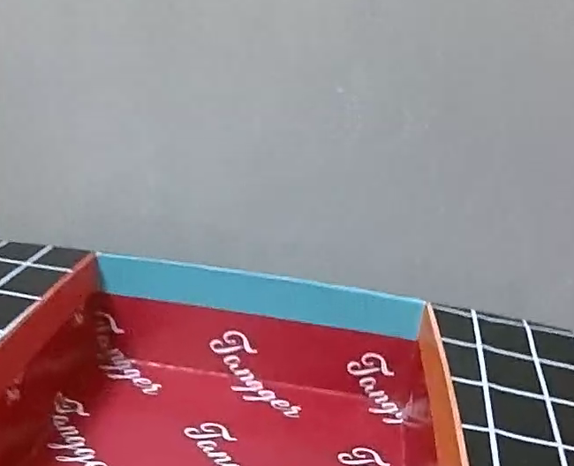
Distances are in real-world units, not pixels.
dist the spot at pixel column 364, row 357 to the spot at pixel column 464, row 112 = 0.22 m
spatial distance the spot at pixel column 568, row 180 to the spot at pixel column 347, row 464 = 0.30 m
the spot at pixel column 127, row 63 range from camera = 0.49 m
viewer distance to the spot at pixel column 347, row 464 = 0.28 m
